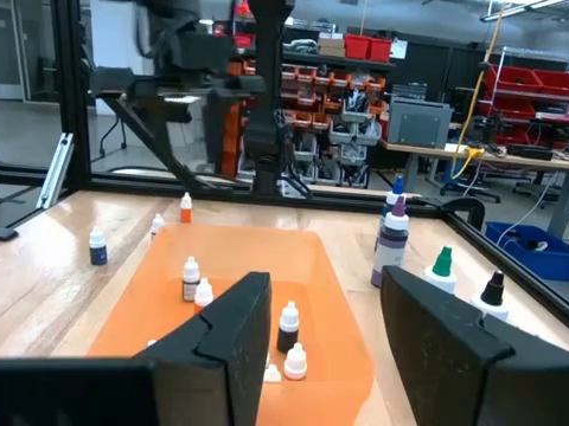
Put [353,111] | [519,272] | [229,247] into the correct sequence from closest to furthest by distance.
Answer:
[229,247] < [519,272] < [353,111]

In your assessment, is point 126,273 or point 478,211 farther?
point 478,211

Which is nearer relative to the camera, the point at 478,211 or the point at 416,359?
the point at 416,359

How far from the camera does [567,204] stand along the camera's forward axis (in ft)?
8.475

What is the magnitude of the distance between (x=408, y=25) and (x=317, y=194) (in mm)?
4342

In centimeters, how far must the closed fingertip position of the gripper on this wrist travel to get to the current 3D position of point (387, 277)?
1.7

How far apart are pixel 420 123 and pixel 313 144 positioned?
63.3 cm

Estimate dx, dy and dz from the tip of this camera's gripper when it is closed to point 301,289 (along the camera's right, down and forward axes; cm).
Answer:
(0.9, 7.4, 35.7)

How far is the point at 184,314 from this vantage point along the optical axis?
398 millimetres

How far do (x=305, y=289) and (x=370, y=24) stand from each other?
14.820 feet

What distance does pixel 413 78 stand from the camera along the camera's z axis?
4.081 metres

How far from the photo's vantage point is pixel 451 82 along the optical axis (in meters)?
4.195

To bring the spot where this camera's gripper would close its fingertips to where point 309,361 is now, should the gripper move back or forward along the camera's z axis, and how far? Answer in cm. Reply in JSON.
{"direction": "forward", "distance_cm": 24.1}

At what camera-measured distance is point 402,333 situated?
0.292 feet

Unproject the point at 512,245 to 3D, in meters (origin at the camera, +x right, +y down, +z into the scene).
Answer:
(1.503, 0.215, 2.467)

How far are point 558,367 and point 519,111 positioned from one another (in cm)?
421.5

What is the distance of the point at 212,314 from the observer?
7.4cm

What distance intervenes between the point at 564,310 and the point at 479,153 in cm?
194.9

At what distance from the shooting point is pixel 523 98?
137.87 inches

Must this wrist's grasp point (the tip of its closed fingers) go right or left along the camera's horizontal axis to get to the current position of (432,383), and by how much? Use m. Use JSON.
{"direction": "right", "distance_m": 0.017}

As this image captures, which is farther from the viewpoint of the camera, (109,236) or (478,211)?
(478,211)

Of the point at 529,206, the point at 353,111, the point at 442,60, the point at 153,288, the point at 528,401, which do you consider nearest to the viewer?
the point at 528,401

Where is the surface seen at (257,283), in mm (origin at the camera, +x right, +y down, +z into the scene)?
(-6, 17, 90)

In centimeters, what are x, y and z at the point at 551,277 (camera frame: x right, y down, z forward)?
(173.5, 41.9, 242.0)

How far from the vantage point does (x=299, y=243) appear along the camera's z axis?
46.1 centimetres

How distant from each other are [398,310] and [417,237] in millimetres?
614

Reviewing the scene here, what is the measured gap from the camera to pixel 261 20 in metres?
0.631
